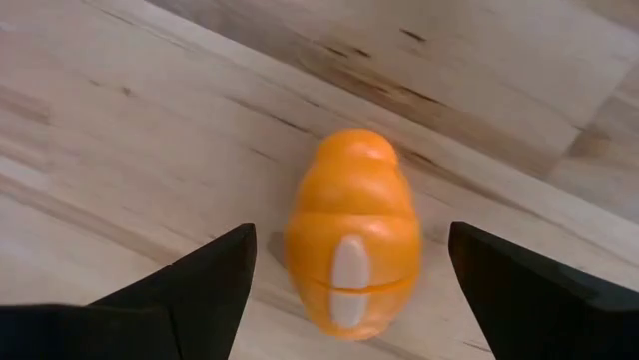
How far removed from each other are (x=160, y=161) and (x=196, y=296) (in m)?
0.07

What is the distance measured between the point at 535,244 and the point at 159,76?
0.458 ft

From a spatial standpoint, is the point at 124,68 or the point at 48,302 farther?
the point at 48,302

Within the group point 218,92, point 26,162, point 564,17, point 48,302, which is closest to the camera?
point 564,17

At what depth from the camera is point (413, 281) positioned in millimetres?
96

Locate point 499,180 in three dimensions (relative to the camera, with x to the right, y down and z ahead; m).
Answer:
(0.056, 0.000, 0.104)

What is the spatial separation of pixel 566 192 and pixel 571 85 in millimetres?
34

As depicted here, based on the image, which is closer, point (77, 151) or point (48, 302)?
point (77, 151)

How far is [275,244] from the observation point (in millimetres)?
127

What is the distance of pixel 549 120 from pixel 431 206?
0.141ft

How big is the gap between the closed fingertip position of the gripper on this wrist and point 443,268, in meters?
0.04

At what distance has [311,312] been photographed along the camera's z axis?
101 mm

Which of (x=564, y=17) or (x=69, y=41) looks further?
(x=69, y=41)

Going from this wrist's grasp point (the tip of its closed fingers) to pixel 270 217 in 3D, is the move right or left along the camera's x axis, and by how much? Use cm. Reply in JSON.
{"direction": "left", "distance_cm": 3.1}

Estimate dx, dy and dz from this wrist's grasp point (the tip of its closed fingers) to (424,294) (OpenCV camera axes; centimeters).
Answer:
(2.8, 2.6, 1.7)

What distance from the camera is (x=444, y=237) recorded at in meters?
0.12

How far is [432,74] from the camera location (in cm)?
9.4

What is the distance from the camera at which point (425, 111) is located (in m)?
0.10

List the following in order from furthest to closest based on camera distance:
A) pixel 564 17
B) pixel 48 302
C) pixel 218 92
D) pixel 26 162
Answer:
1. pixel 48 302
2. pixel 26 162
3. pixel 218 92
4. pixel 564 17

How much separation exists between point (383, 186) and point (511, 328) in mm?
46

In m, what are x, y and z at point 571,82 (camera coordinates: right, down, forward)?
(0.069, -0.028, 0.090)

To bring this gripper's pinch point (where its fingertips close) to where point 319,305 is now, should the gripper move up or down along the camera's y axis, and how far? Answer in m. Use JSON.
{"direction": "down", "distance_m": 0.018}

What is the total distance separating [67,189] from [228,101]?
82 millimetres

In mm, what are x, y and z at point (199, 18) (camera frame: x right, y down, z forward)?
(-38, -49, 97)

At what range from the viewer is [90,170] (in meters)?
0.12

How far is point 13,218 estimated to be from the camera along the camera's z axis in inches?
5.55

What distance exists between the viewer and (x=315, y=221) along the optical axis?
0.295ft
